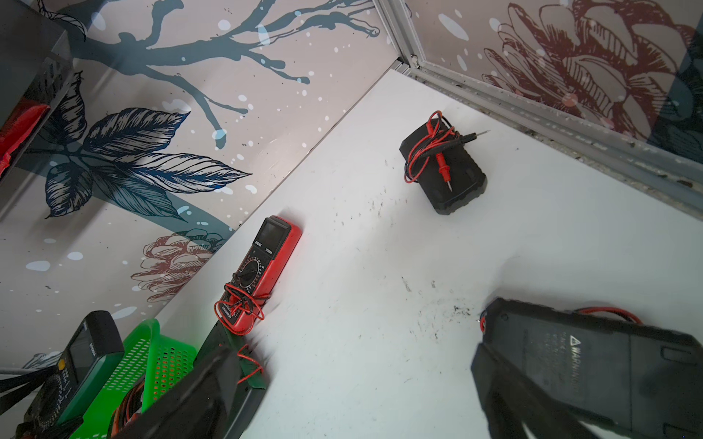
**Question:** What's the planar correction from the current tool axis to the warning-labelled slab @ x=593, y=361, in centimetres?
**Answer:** right 16.0, down 6.7

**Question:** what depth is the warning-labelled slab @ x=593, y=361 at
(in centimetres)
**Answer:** 16.5

